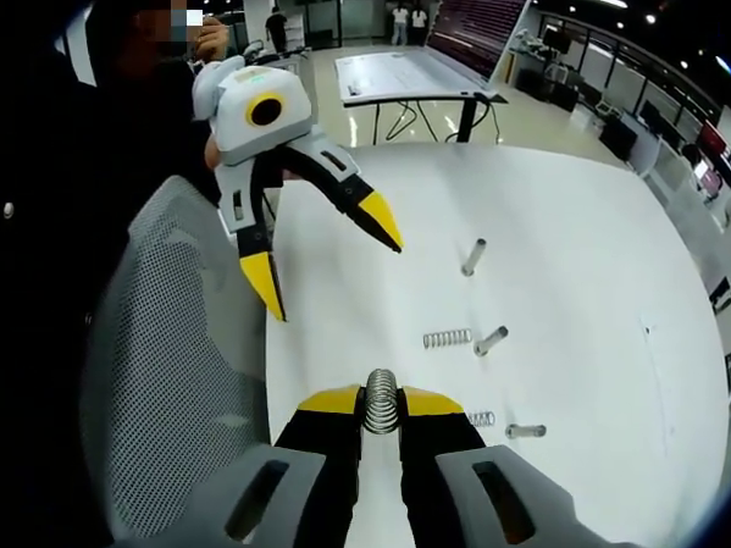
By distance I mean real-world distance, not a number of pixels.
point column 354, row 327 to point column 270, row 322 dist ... 3.9 inches
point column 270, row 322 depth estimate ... 11.2 inches
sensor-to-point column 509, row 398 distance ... 8.8 inches
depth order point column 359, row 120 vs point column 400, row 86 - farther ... Point column 359, row 120
